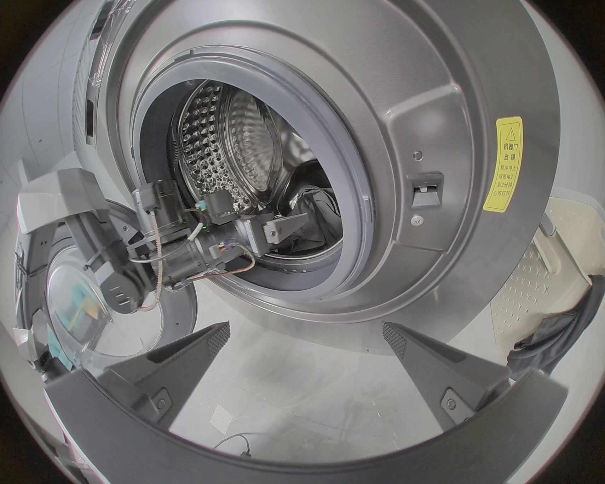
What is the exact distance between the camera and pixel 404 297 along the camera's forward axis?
0.154m

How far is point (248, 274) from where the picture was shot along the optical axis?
0.300 meters

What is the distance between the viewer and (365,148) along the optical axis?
7.8 cm

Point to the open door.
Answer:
(95, 296)

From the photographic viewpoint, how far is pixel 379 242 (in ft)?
0.392

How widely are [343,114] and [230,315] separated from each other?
806mm

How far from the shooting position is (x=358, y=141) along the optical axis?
0.252ft

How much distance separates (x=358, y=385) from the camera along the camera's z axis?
1.083 ft

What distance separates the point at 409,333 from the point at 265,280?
0.843ft

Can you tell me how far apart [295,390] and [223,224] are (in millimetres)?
493

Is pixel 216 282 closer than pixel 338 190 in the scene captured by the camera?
No

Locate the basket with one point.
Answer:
(554, 252)

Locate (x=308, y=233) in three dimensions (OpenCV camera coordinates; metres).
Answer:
(0.013, -0.018, 0.360)

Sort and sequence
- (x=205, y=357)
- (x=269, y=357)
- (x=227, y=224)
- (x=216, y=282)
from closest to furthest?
(x=205, y=357) → (x=227, y=224) → (x=216, y=282) → (x=269, y=357)

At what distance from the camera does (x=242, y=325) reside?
61.3 cm

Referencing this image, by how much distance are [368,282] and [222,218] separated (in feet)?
0.620

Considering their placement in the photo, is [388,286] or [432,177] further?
[388,286]

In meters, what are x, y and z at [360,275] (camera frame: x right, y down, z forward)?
(0.057, 0.033, 0.156)

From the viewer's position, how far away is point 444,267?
10.5 centimetres
